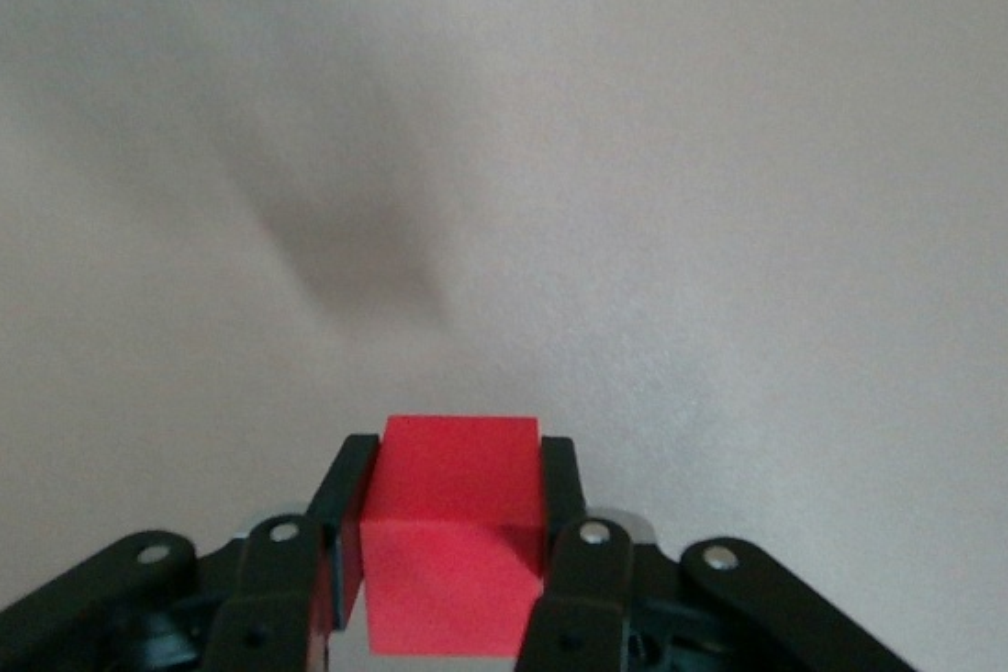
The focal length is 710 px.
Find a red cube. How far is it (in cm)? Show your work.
Position in the image: (450, 546)
Edge pixels: (360, 537), (544, 537)
Span in the image = 544 − 360 = 184 px
Physical span ≈ 3.4 cm
Depth = focal length × physical span / span in the image = 710 × 3.4 / 184 = 13.1 cm
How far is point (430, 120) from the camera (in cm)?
21.2
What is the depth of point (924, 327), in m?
0.233
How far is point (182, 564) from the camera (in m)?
0.108
